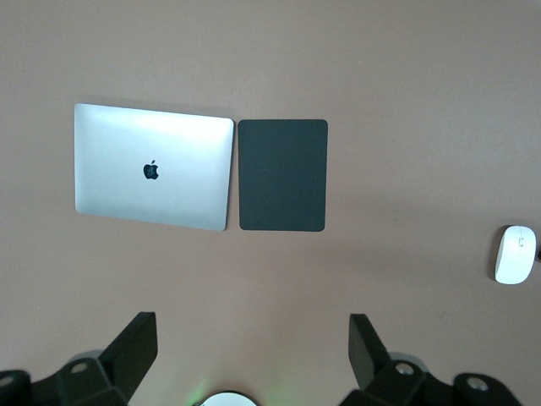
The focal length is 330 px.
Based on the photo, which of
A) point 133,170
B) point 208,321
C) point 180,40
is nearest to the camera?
point 180,40

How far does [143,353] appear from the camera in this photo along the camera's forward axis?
0.447ft

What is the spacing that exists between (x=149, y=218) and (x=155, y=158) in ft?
0.387

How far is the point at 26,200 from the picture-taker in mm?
654

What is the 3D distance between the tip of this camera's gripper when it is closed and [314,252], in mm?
481

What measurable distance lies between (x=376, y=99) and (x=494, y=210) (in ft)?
0.987

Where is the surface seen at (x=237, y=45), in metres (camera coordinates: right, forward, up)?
(-0.064, 0.576, 0.285)

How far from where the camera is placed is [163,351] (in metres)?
0.697

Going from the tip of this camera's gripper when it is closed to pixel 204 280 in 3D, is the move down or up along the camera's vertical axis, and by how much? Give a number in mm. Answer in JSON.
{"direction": "down", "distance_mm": 87}

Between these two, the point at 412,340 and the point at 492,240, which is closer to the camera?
the point at 492,240

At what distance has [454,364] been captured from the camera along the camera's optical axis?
660mm

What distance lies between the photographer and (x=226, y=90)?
0.591m

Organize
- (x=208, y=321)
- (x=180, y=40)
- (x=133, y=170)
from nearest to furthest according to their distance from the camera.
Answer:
(x=180, y=40) → (x=133, y=170) → (x=208, y=321)

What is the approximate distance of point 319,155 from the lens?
1.971 feet

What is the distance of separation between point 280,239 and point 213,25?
1.329 feet

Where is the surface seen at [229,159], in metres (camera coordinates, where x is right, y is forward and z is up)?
(-0.080, 0.603, 0.087)

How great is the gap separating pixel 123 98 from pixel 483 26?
0.643 meters

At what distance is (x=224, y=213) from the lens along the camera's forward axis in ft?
2.049

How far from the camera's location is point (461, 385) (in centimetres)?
9.6

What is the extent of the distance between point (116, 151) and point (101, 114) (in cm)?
7.3

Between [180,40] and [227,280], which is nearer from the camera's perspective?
[180,40]

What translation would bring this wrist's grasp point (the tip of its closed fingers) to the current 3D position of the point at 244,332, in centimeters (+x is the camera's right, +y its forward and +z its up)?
(-4.9, 51.2, -19.9)

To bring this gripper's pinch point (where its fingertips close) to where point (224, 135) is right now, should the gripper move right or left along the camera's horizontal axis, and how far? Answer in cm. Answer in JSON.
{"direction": "left", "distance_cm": 7.8}

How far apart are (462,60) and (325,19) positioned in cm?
24.6

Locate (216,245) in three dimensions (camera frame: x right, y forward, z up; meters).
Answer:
(-0.111, 0.646, -0.077)

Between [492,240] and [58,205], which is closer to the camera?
[492,240]

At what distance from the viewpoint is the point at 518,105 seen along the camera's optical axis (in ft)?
1.856
